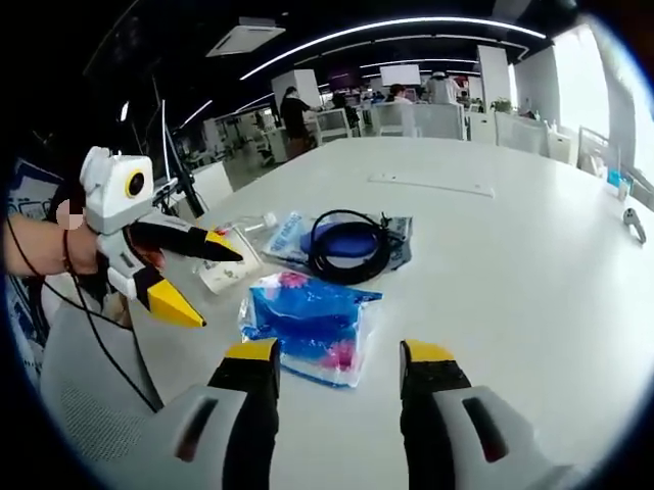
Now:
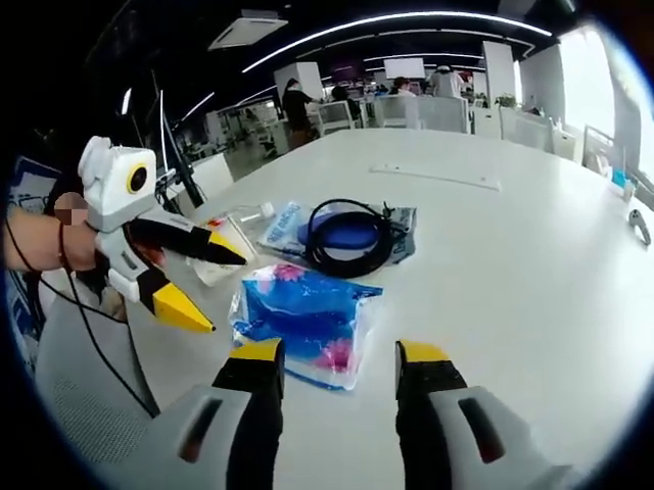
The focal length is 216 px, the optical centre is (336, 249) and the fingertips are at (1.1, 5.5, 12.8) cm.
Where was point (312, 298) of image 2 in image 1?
[316, 304]
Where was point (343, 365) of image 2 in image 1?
[347, 365]
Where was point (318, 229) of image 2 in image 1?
[320, 238]
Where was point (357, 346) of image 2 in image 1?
[360, 346]
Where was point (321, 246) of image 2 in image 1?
[323, 255]
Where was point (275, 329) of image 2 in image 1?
[281, 333]
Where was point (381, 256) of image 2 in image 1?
[380, 263]
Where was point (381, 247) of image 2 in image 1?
[380, 255]
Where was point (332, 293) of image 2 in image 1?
[335, 299]
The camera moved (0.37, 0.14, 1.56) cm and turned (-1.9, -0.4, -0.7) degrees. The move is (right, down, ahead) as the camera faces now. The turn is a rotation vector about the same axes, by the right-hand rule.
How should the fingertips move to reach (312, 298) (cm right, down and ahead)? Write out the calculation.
Match in image 1: (316, 304)
Lens distortion: small
Corrected for the turn = (316, 304) rotated by (1.9, 0.4, 0.7) degrees = (317, 296)
Parallax in x = 317 - 312 = 5 px, too small to triangulate
Estimated depth ≈ 21.5 cm
Right of the camera ≈ -2.5 cm
Down from the camera ≈ 5.1 cm
Offset = (right, down, depth) - fingertips = (-2.5, 5.1, 21.5) - (1.1, 5.5, 12.8) = (-3.6, -0.4, 8.7) cm
Would closing now pinch that exact spot? no
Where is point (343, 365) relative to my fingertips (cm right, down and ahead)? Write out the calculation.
Match in image 1: (347, 365)
Lens distortion: small
Corrected for the turn = (347, 365) rotated by (1.9, 0.4, 0.7) degrees = (347, 356)
Parallax in y = 356 - 365 = -9 px, too small to triangulate
Estimated depth ≈ 15.6 cm
Right of the camera ≈ 0.6 cm
Down from the camera ≈ 9.5 cm
Offset = (right, down, depth) - fingertips = (0.6, 9.5, 15.6) - (1.1, 5.5, 12.8) = (-0.5, 4.0, 2.8) cm
Would closing now pinch that exact spot? no
